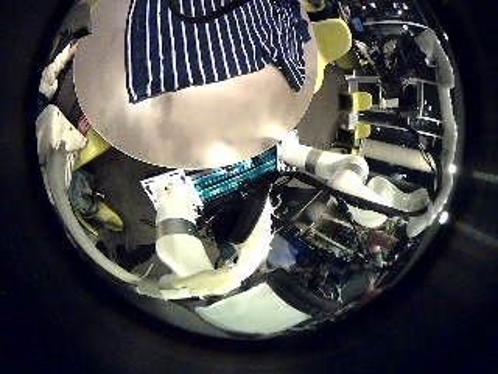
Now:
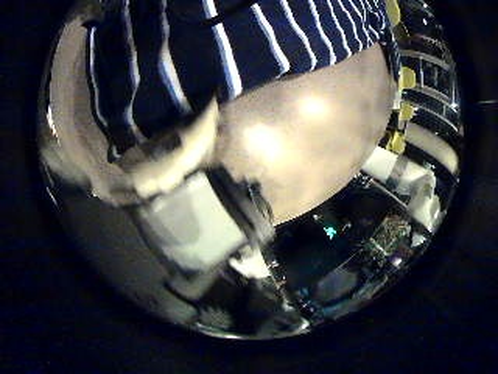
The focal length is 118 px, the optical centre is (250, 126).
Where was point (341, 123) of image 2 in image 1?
[226, 107]
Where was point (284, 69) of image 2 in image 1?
[190, 82]
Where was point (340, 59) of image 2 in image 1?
[222, 79]
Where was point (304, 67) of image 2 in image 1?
[200, 82]
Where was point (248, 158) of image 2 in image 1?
[178, 111]
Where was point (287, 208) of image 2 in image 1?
[200, 152]
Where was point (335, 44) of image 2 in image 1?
[219, 73]
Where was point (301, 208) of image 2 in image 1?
[211, 158]
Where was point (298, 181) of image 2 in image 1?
[202, 132]
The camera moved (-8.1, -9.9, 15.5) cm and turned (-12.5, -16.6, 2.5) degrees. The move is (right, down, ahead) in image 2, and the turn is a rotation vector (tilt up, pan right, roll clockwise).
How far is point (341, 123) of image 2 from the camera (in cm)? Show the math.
Same point in image 1: (226, 107)
Lens distortion: too large to triangulate
Estimated depth ≈ 10.8 cm
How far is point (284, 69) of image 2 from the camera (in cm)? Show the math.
Same point in image 1: (190, 82)
Lens distortion: too large to triangulate
Estimated depth ≈ 6.1 cm
